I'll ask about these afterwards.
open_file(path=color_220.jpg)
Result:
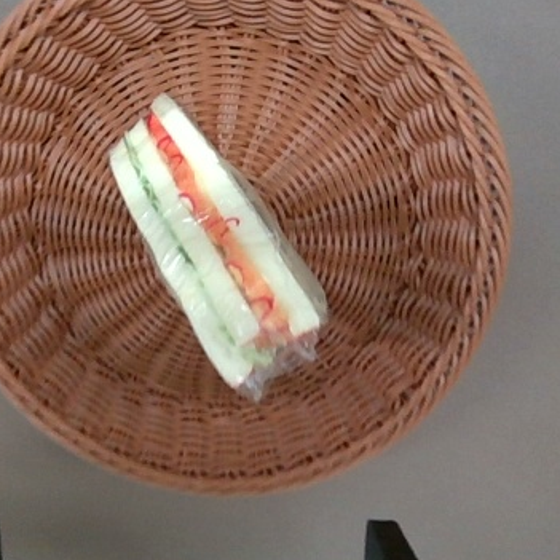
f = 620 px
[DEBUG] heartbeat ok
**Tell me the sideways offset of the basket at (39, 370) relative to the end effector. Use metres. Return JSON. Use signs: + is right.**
{"right_m": -0.100}

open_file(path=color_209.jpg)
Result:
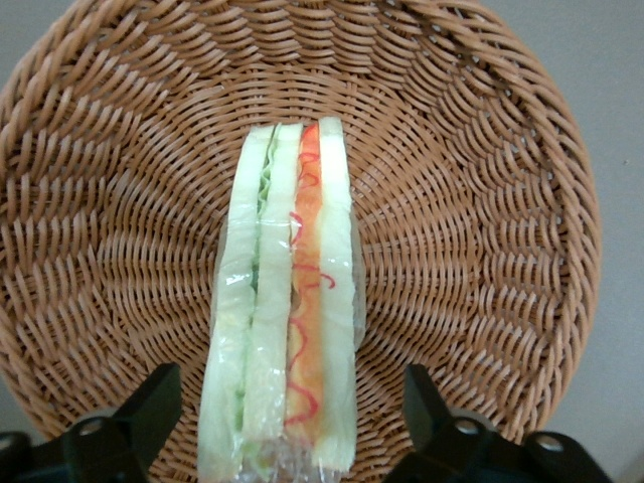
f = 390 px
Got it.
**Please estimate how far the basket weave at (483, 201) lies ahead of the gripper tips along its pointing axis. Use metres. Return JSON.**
{"answer_m": 0.058}

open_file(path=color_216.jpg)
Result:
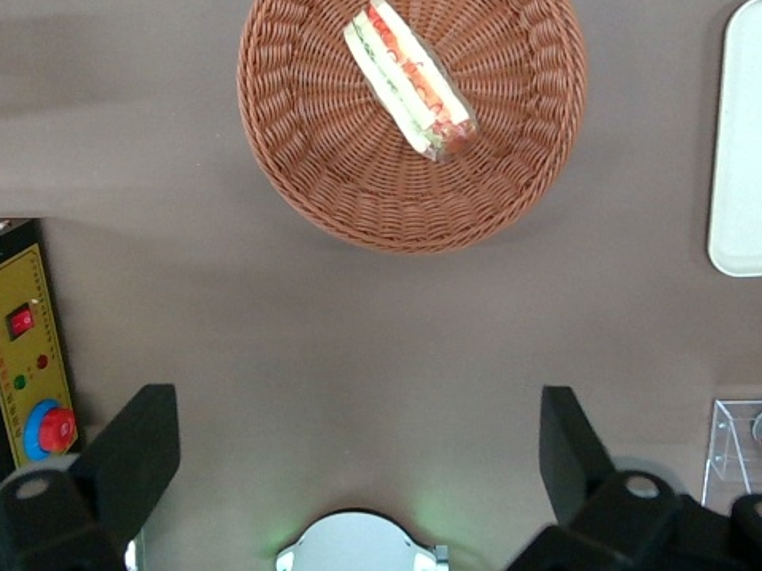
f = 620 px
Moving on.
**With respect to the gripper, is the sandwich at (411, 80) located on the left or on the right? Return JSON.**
{"answer": "right"}

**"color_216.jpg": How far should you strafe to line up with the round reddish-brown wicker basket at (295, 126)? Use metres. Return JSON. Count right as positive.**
{"right_m": -0.091}

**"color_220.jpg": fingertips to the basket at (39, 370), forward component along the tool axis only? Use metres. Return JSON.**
{"answer_m": 0.199}

